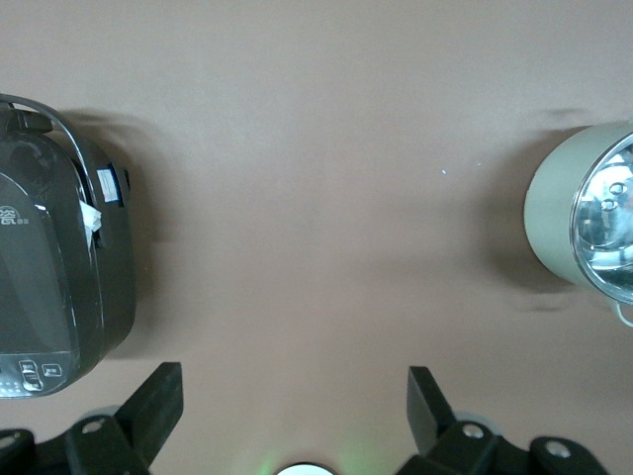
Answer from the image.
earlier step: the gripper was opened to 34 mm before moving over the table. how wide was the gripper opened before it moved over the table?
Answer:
it was opened to 34 mm.
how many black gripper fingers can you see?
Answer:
there are two of them.
Quick one: depth of the point at [84, 154]? [centimeters]
Answer:
47.4 cm
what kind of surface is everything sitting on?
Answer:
a plain beige surface
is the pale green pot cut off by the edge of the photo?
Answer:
yes, on the right
Estimate the camera's range to the point at [558, 89]. [centimeters]
Answer:
57.3 cm
the black rice cooker seen at [60, 257] or the point at [503, 217] nearer to camera
Answer:
the black rice cooker seen at [60, 257]
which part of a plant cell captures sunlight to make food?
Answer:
the chloroplast
